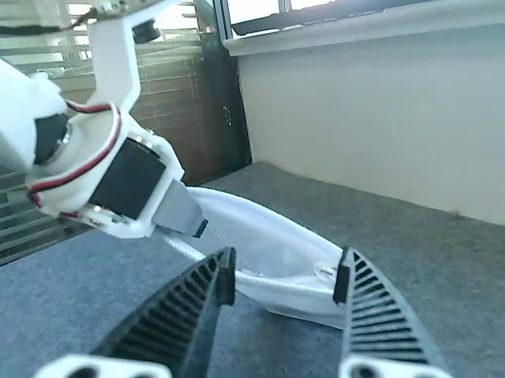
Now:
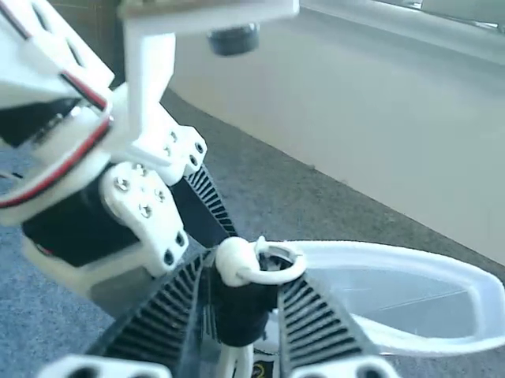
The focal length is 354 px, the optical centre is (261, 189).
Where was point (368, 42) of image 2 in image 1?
[491, 45]
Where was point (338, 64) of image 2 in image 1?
[456, 83]
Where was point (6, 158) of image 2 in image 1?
[129, 265]
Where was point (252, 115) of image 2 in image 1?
[364, 169]
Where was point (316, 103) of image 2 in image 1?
[440, 136]
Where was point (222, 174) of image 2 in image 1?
[343, 243]
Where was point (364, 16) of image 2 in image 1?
[476, 18]
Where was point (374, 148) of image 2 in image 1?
out of view
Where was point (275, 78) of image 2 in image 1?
[381, 122]
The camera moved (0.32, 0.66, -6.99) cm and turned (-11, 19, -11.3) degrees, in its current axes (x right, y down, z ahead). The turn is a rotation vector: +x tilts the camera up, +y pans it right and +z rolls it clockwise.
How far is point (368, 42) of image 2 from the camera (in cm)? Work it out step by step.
Same point in image 1: (491, 45)
Lens distortion: small
Without the rotation = (491, 45) rotated by (11, -19, 11.3) degrees = (388, 24)
Parallax in x = 388 - 368 = 20 px
Pixels from centre = 388 - 261 = 127 px
Depth = (focal length · move right - pixels from centre · move ahead) / parallax = (354 · 0.32 - 127 · (-6.99)) / 20 = (113.28 - (-887.73)) / 20 = 1001.01 / 20 = 50.1 cm
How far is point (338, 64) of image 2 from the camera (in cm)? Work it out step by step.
Same point in image 1: (456, 83)
Lens distortion: small
Without the rotation = (456, 83) rotated by (11, -19, 11.3) degrees = (352, 50)
Parallax in x = 352 - 338 = 14 px
Pixels from centre = 352 - 261 = 91 px
Depth = (focal length · move right - pixels from centre · move ahead) / parallax = (354 · 0.32 - 91 · (-6.99)) / 14 = (113.28 - (-636.09)) / 14 = 749.37 / 14 = 53.5 cm
